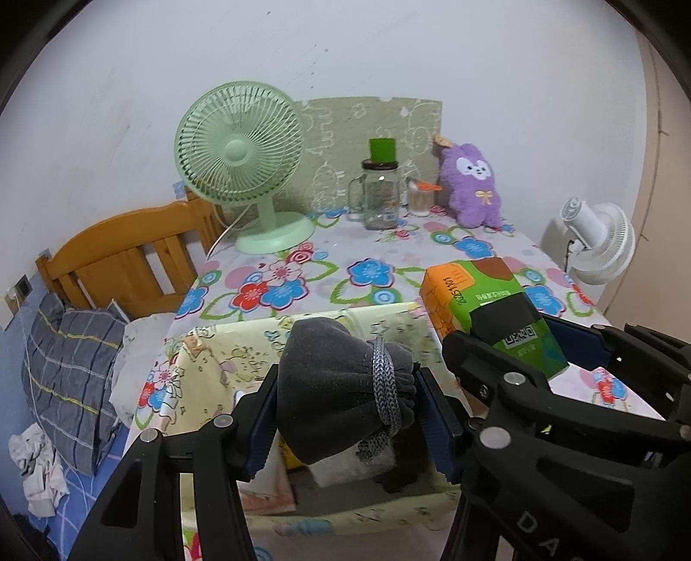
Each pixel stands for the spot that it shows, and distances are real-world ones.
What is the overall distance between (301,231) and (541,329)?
0.483m

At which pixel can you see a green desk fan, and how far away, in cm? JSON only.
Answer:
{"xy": [239, 152], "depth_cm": 32.2}

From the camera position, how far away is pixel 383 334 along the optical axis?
21.4cm

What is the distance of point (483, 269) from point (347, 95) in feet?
1.843

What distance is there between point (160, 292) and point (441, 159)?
91.0 cm

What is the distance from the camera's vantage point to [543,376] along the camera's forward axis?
64 millimetres

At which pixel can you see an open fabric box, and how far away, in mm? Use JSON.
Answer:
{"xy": [241, 345], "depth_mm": 206}

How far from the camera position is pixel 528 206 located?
65.5 centimetres

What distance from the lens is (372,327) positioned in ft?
0.690

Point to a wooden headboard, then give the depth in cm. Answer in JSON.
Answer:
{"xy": [124, 254], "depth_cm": 58.1}

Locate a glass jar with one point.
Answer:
[379,199]

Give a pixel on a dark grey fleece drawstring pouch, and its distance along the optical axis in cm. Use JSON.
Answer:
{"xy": [328, 366], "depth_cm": 9.5}

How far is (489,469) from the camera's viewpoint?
0.040 m

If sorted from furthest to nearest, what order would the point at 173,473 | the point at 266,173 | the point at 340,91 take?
the point at 340,91
the point at 266,173
the point at 173,473

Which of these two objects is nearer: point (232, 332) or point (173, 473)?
point (173, 473)

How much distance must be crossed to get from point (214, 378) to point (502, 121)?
80.8 centimetres

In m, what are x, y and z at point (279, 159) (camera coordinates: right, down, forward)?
(-0.108, -0.223, 0.363)

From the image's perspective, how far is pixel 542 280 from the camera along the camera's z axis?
0.377 metres

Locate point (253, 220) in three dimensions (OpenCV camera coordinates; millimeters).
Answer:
(-216, -185, 562)

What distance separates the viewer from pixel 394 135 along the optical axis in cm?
52.9

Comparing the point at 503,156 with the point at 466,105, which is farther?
the point at 503,156

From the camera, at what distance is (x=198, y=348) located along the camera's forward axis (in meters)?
0.194
